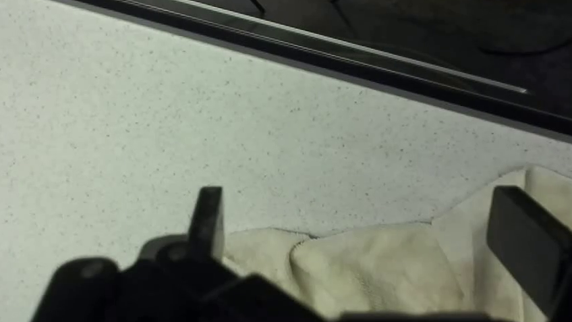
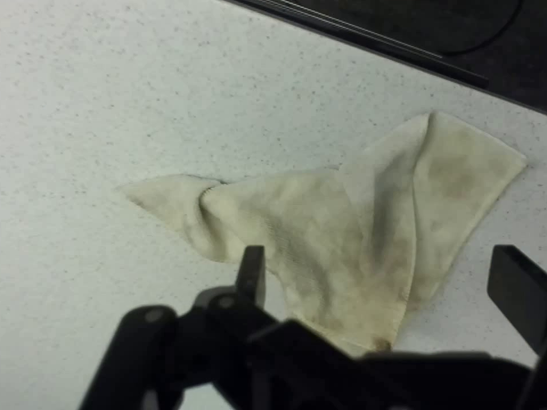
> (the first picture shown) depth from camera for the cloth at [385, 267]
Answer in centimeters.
About 40.7 centimetres.
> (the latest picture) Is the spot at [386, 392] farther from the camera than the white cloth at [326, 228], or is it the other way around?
The white cloth at [326, 228].
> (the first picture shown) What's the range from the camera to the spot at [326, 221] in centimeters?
About 41.2 centimetres.
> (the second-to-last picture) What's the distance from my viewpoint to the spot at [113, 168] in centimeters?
About 43.2 centimetres.
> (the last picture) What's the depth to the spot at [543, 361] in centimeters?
About 8.2 centimetres.
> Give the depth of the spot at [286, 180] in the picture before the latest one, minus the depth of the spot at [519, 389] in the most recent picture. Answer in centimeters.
32.2 centimetres.
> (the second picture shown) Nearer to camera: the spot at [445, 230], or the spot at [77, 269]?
The spot at [445, 230].
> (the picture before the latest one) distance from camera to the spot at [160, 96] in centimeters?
About 40.0 centimetres.
